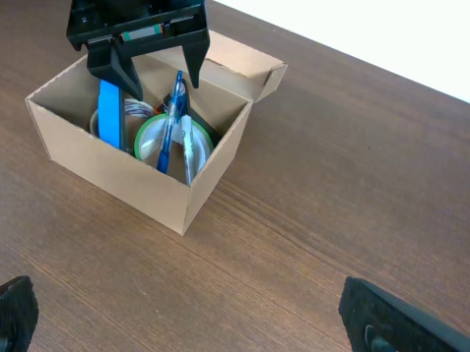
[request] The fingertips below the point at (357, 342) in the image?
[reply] no
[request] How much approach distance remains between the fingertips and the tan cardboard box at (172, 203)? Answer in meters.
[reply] 0.200
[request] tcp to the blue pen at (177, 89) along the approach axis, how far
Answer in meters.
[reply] 0.290
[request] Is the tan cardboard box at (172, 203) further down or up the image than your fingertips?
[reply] up
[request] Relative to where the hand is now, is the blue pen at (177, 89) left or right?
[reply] left
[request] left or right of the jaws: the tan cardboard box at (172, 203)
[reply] left
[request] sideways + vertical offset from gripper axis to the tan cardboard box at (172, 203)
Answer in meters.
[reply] left 0.019 / down 0.082
